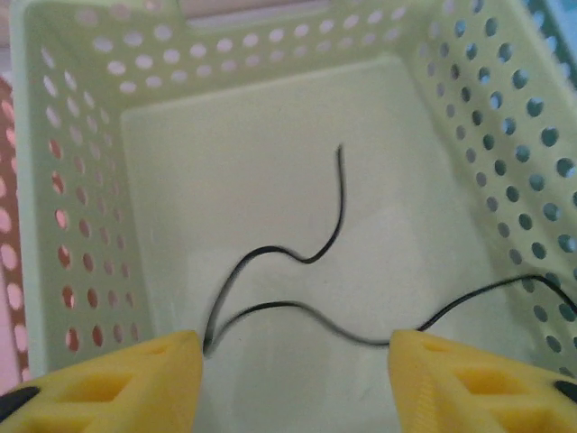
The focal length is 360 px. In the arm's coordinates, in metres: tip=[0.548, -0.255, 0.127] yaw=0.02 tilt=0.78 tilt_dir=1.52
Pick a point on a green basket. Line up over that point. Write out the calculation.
Green basket: pixel (82, 135)
Going straight down, the gripper lands at: (282, 343)
Error right in the image ≈ -0.092 m
Error up in the image ≈ 0.090 m
Image right, in the arm's axes = (cos(yaw), sin(yaw)) = (cos(0.02), sin(0.02)) = (1.000, 0.020)
Image up, in the arm's axes = (-sin(yaw), cos(yaw)) = (-0.020, 1.000)
Move = error right × image right + error up × image up = -0.092 × (1.000, 0.020) + 0.090 × (-0.020, 1.000) = (-0.094, 0.088) m
Target = tip + move = (0.548, -0.255) + (-0.094, 0.088) = (0.454, -0.167) m
Distance to move = √((-0.094)² + 0.088²) = 0.129 m
Lined up to begin with (within 0.02 m)? 0.129 ≥ 0.02, so no
